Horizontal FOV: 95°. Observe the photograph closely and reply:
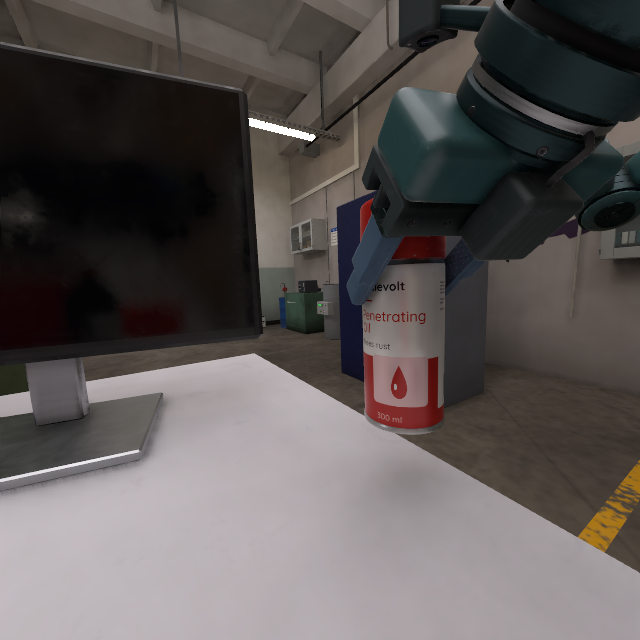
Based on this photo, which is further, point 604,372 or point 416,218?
point 604,372

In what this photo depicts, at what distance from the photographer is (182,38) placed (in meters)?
3.779

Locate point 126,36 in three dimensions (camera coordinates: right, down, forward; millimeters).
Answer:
(-2727, -3995, 4093)

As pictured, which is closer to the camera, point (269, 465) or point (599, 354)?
point (269, 465)

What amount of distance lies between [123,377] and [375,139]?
4550 mm

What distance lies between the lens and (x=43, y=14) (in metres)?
3.719

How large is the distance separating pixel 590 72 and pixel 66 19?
20.799 ft

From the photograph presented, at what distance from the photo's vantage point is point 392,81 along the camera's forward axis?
3736 millimetres

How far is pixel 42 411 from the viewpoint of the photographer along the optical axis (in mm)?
363

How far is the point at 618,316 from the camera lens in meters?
2.183

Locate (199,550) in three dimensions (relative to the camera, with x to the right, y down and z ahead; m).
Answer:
(-0.082, 0.157, 0.198)

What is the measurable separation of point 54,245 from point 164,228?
11.2 centimetres

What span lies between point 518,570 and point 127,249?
454mm

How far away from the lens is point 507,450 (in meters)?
1.538

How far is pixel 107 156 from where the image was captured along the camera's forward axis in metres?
0.328

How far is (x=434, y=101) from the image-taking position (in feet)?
0.407

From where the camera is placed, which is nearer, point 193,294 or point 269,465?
point 269,465

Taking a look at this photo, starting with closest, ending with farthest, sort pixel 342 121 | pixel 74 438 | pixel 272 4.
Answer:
1. pixel 74 438
2. pixel 272 4
3. pixel 342 121

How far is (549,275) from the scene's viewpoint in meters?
2.523

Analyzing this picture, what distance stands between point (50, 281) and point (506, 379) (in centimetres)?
302.9

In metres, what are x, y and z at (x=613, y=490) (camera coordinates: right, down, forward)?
(1.244, 0.722, 1.231)

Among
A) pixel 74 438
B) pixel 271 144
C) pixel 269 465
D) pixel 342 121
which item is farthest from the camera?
pixel 271 144

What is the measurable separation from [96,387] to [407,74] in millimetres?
4566
